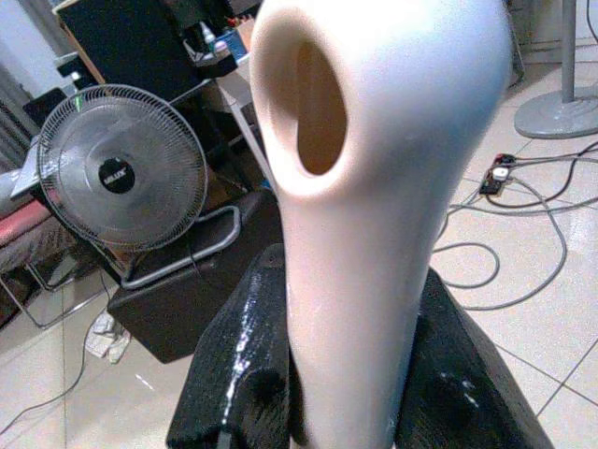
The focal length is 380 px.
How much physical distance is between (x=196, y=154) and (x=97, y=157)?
26.3cm

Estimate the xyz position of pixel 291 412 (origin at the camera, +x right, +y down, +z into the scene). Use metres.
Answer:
(-0.002, 0.032, 0.065)

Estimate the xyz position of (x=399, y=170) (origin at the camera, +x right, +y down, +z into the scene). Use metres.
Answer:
(0.015, -0.008, 0.056)

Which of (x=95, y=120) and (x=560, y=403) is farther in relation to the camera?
(x=95, y=120)

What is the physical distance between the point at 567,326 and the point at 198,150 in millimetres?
1034

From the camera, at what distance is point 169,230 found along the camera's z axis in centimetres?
112.3

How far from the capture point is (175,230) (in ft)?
3.716

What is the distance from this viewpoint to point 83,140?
1.034m

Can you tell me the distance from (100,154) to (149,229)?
0.242 meters

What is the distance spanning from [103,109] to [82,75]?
493 mm

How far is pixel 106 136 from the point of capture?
102.5 centimetres

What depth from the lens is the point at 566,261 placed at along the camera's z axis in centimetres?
100.1

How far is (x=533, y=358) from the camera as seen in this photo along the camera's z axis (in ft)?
2.852

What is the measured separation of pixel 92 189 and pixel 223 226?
0.381 meters

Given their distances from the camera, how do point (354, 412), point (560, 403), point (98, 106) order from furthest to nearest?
point (98, 106), point (560, 403), point (354, 412)

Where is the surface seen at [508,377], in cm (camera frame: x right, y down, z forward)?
(3.4, 2.5, 6.2)

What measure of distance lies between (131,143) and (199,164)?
0.185 metres

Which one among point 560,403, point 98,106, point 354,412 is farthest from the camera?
point 98,106

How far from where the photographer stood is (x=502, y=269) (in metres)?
1.064

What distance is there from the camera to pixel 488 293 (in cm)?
103.0

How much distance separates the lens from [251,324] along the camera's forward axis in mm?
62

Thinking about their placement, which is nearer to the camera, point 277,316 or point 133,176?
point 277,316

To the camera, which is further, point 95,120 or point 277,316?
point 95,120
